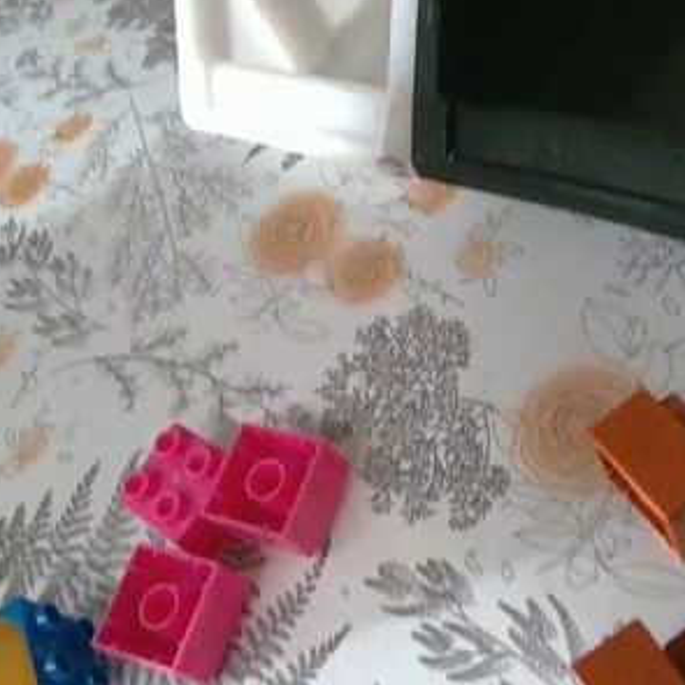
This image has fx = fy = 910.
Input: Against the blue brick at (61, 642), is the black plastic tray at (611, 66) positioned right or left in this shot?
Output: Right.
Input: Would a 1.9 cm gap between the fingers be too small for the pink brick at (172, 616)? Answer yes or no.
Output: Yes.
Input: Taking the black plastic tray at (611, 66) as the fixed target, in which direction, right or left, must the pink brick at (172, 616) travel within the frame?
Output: Right.
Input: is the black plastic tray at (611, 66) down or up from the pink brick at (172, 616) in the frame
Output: Up.
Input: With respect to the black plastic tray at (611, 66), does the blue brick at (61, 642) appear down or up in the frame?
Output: Down.
